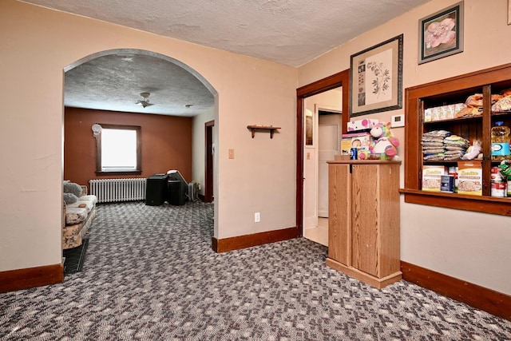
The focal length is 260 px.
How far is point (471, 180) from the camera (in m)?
1.97
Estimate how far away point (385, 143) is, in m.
2.39
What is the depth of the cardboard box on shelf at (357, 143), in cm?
262.1
